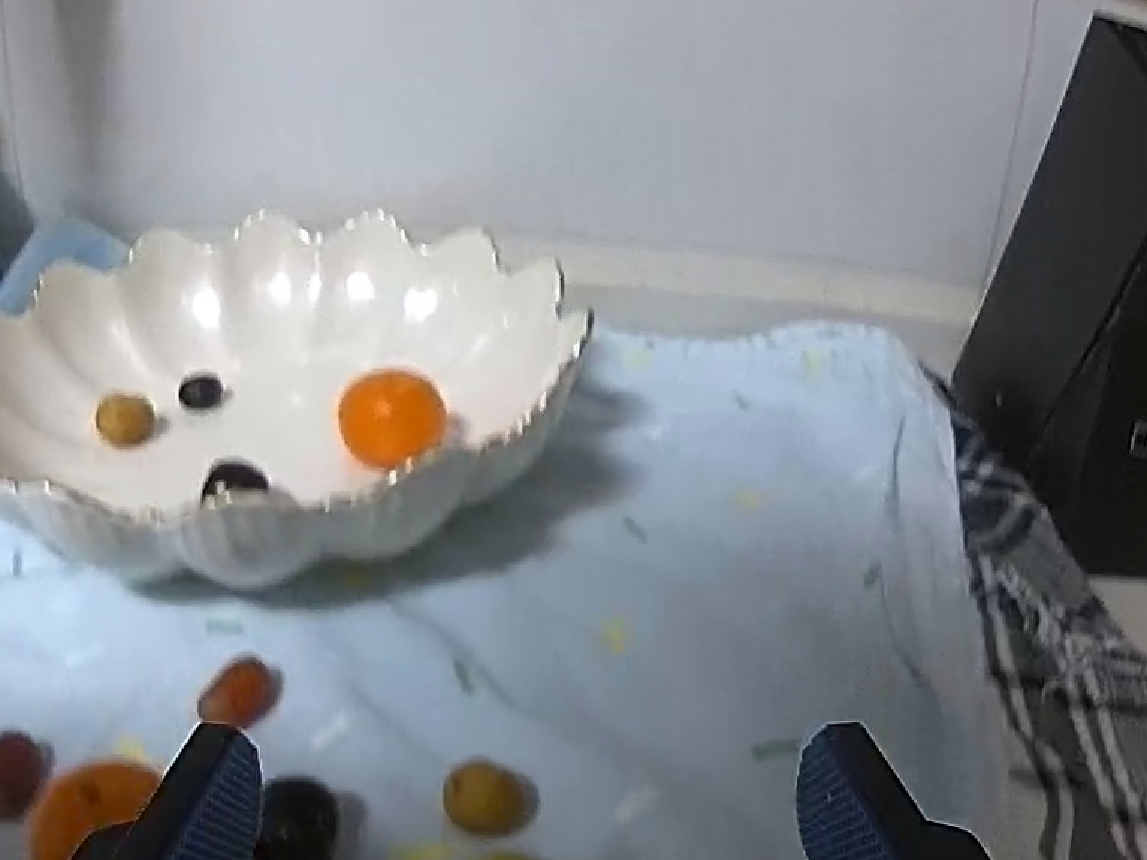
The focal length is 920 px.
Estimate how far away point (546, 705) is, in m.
0.287
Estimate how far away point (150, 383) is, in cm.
44.8
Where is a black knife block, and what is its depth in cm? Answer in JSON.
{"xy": [1146, 370], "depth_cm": 31.5}
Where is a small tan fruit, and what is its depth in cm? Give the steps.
Pixel: (488, 794)
Edges: (444, 781), (532, 821)
Size in the image = sqrt((532 - 444)**2 + (821 - 781)**2) = 97 px
True size ~ 2.7 cm
Depth = focal length * true size / size in the image = 920 * 2.7 / 97 = 25.6 cm
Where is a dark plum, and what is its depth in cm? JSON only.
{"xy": [295, 826], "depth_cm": 22.5}
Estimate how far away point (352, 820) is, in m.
0.248
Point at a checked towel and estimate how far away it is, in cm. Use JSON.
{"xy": [1083, 724], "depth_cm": 28.1}
